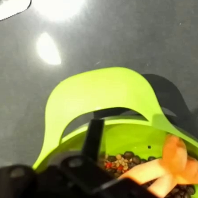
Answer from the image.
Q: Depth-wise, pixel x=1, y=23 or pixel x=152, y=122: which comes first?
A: pixel x=152, y=122
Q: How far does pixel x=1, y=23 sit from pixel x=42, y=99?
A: ~86 millimeters
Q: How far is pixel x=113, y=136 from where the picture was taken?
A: ~327 millimeters
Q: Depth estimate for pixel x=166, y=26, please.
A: ~315 millimeters
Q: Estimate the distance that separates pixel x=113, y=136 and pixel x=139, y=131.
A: ~30 millimeters
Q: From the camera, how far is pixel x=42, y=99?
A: ~350 millimeters
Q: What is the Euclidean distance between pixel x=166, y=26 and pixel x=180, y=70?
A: ~45 millimeters
